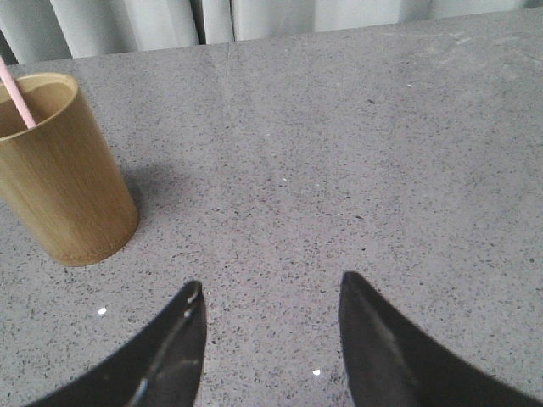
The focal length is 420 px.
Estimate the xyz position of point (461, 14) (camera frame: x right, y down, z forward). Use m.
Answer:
(0.283, -0.262, 0.618)

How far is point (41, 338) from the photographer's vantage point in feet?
0.97

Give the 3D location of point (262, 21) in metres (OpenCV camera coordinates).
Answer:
(-0.009, -0.243, 0.592)

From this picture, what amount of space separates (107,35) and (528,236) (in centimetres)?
58.6

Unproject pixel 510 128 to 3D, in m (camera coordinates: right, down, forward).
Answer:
(0.234, -0.063, 0.409)

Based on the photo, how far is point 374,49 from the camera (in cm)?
54.6

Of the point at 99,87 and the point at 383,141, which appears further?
the point at 99,87

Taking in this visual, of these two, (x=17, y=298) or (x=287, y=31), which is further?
(x=287, y=31)

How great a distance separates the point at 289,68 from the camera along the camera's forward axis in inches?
21.07

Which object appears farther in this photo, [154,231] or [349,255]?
[154,231]

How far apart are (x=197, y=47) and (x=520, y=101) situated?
1.359 feet

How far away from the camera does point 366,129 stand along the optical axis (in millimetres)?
431

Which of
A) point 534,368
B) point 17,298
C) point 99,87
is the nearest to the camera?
point 534,368

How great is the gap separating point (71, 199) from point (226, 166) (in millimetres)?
155

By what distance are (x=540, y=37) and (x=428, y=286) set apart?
41.8 centimetres

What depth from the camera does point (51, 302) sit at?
0.32 m

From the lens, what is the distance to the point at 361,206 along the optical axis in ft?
1.17

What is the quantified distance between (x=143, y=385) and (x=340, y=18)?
63.1 centimetres

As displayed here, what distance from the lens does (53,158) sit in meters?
0.27

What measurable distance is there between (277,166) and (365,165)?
0.270 ft

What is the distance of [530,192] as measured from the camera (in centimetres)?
34.8

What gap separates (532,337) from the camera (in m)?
0.26

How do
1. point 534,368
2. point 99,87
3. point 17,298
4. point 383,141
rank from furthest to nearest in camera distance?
point 99,87
point 383,141
point 17,298
point 534,368
